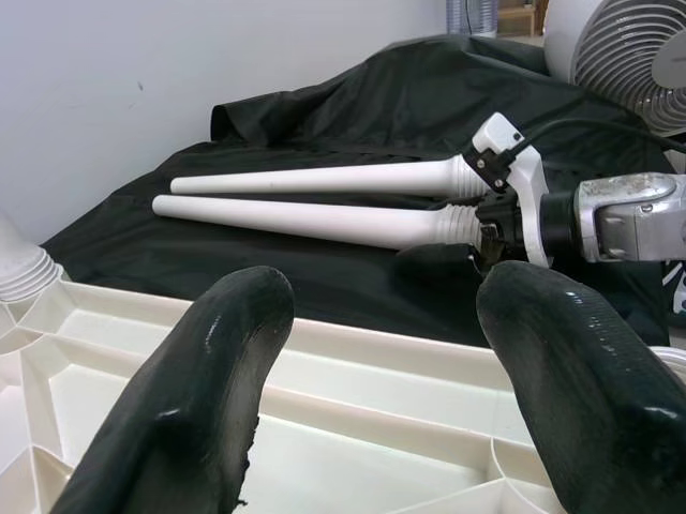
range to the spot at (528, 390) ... 8.2 centimeters.
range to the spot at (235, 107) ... 75.1 centimeters.
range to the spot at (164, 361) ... 6.4 centimeters.
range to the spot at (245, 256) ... 46.1 centimeters.
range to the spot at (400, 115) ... 64.7 centimeters.
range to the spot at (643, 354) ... 6.1 centimeters.
